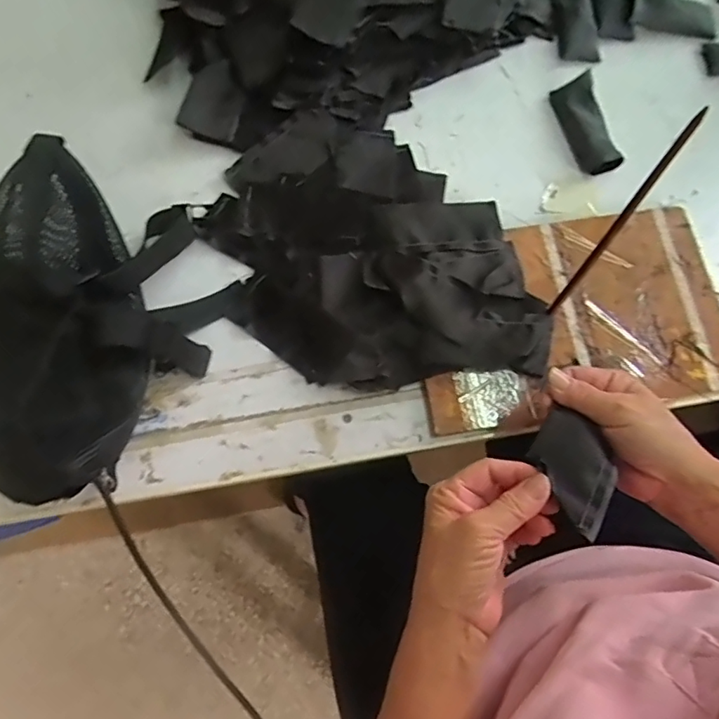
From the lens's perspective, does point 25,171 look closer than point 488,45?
Yes

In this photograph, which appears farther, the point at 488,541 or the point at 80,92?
the point at 80,92

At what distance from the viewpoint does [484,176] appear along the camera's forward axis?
53.1cm

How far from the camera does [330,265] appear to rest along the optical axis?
1.597 ft

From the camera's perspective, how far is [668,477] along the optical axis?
360mm

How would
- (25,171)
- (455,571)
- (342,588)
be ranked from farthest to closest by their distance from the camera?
(342,588)
(25,171)
(455,571)

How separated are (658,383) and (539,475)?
0.663 ft

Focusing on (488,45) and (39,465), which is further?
(488,45)

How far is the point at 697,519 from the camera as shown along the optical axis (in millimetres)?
365

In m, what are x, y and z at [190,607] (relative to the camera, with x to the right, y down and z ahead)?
(-0.336, 0.494, 1.089)

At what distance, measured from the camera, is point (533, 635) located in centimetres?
35.8

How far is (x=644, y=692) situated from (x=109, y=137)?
1.993 feet

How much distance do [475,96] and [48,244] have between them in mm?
416

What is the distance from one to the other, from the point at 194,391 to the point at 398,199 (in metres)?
0.25

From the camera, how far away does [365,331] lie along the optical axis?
0.47 m

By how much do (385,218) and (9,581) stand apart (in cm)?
106.8

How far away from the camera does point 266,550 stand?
1.13 metres

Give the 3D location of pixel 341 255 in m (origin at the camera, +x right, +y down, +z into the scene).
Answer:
(-0.016, -0.093, 0.489)

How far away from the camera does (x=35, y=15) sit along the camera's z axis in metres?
0.59

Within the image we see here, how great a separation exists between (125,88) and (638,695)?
647 millimetres

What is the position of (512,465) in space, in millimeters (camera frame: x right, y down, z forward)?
(96, 66, 344)

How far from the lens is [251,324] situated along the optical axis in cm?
48.1

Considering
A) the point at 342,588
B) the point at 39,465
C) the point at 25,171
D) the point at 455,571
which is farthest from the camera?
the point at 342,588
